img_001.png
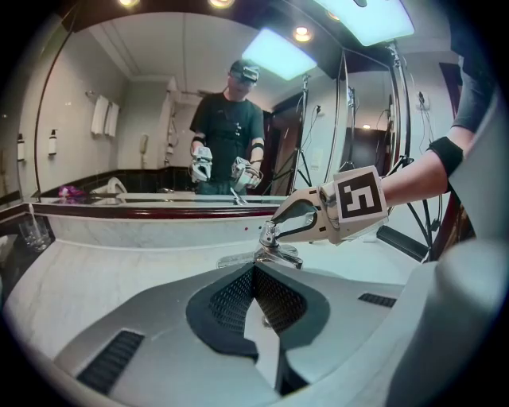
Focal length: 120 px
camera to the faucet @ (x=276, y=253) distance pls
27.3 cm.

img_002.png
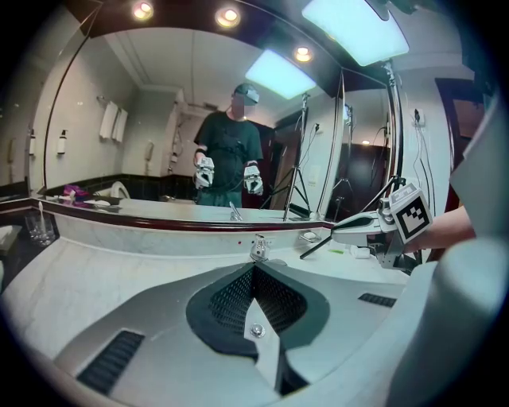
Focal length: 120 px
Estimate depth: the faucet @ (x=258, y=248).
32.2 cm.

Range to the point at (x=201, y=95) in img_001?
143.3 cm.

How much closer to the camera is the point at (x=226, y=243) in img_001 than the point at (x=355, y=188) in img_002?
32.3 cm.

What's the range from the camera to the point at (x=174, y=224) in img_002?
31.2 cm.

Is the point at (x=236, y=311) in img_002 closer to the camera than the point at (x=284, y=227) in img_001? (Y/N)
Y.

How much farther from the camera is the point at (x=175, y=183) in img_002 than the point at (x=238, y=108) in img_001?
113.7 cm.

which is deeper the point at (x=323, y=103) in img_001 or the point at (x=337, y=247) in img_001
The point at (x=323, y=103) in img_001.

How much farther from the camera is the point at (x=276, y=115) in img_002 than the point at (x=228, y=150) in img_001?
80.7 cm.

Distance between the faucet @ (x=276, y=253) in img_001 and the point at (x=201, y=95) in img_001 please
231.6 cm.

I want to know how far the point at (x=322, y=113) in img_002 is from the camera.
88.3 cm.

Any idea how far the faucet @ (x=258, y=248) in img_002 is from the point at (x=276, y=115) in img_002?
200.6 cm.

